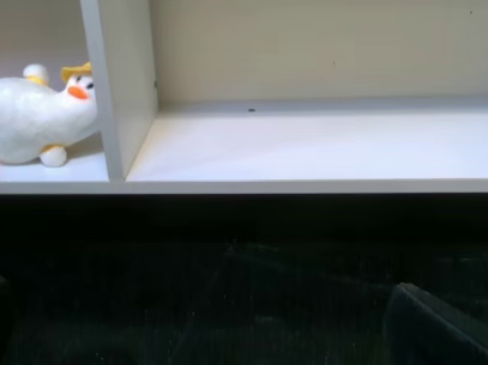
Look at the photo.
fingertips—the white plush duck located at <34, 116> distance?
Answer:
11.9 inches.
